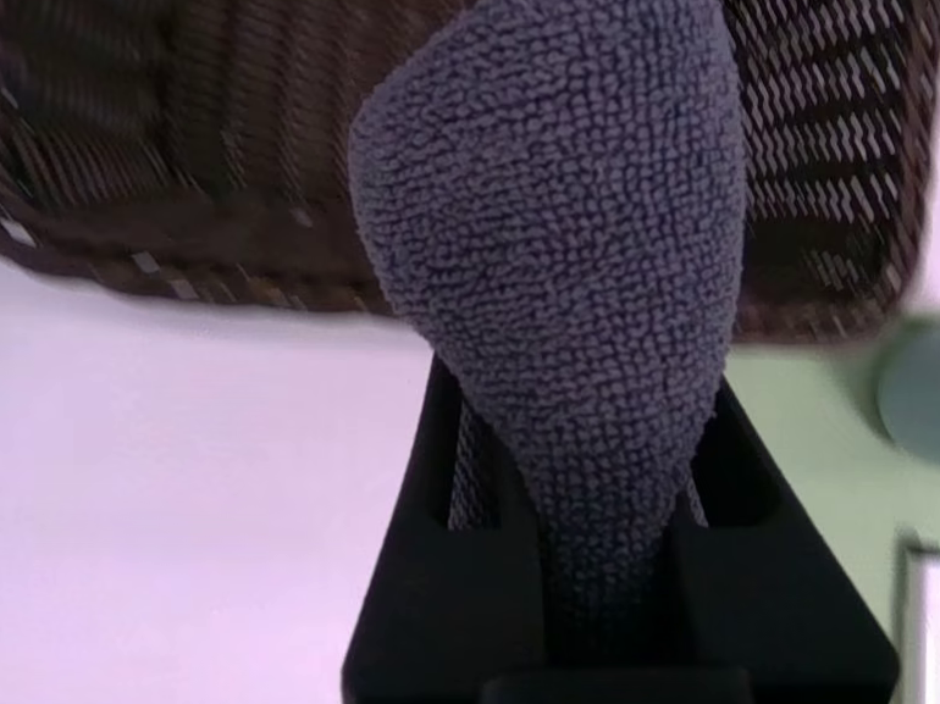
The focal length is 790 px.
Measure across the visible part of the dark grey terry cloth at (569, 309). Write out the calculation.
Actual size ~ 3.6 cm
Edges: (412, 325), (737, 293)
Size in the image = sqrt((737 - 412)**2 + (325 - 293)**2) = 327 px
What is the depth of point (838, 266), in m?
0.285
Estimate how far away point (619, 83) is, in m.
0.074
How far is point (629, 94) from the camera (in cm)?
7.4
